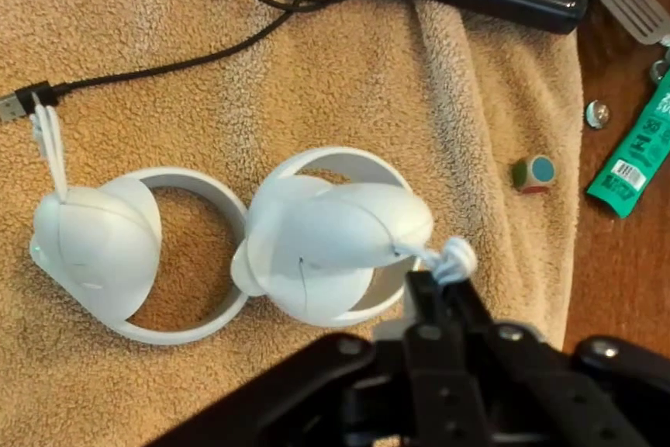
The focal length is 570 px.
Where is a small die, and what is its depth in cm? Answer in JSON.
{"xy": [534, 168], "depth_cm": 35.0}
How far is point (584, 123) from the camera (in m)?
0.390
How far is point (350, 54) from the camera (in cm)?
35.0
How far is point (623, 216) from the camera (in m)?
0.375
